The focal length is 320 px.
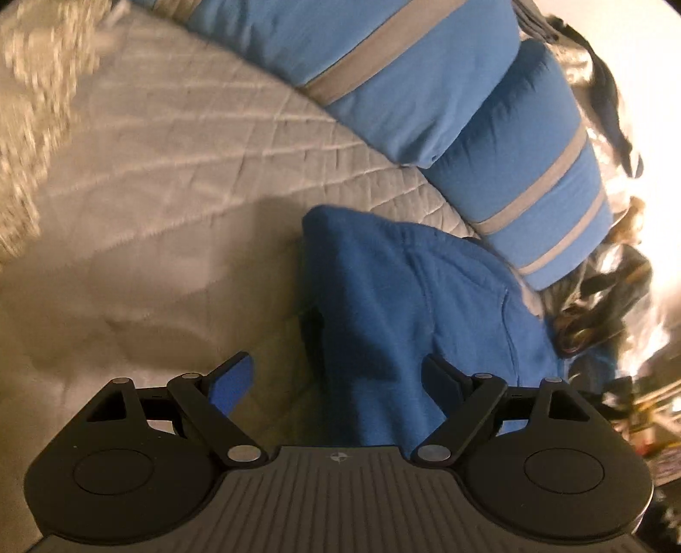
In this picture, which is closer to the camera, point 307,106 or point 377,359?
point 377,359

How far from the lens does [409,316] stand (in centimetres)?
19.1

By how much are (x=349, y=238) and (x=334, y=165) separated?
15.0cm

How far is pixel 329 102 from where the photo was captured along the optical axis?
0.329 metres

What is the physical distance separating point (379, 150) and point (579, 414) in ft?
1.284

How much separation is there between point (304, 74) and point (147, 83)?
170 mm

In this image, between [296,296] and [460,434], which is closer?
[460,434]

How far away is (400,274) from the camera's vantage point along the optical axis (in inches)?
8.09

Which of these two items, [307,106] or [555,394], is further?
[307,106]

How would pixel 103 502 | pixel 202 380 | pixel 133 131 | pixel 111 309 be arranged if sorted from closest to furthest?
pixel 103 502 → pixel 202 380 → pixel 111 309 → pixel 133 131

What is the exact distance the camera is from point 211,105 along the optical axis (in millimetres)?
225

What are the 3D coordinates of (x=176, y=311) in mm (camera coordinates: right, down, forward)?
(-86, 18, 151)

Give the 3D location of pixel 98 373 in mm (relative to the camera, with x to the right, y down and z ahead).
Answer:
(-108, 43, 108)

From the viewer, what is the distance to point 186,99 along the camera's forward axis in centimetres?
20.7

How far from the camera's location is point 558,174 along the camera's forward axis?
18.23 inches

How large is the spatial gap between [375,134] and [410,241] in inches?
8.13

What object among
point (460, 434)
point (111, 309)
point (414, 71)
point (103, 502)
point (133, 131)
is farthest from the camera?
point (414, 71)

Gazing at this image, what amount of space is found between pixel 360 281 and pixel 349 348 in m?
0.039

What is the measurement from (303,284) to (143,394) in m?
0.150

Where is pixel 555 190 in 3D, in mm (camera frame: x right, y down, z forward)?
(402, -164, 487)

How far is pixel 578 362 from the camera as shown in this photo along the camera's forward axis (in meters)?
0.689

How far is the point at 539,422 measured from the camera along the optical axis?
0.063 metres

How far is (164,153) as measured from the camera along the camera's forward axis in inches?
7.07
